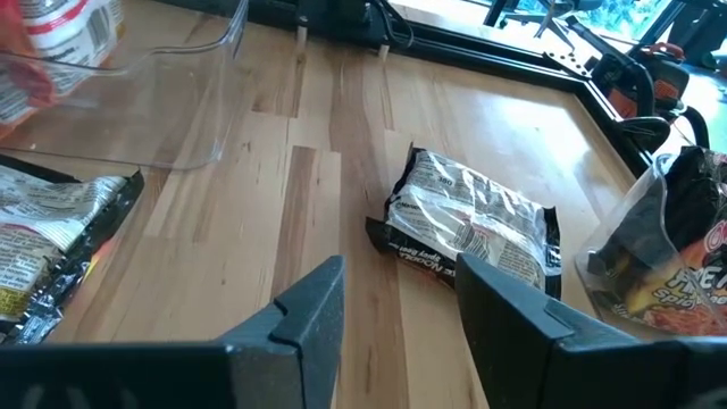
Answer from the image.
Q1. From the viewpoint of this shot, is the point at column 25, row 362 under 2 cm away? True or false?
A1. false

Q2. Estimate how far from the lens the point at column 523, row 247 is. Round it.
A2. 28 cm

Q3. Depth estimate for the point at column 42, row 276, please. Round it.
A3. 19 cm

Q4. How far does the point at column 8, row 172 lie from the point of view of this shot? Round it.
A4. 23 cm

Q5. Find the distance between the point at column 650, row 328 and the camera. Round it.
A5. 29 cm

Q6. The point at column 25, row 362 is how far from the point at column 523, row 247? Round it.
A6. 28 cm

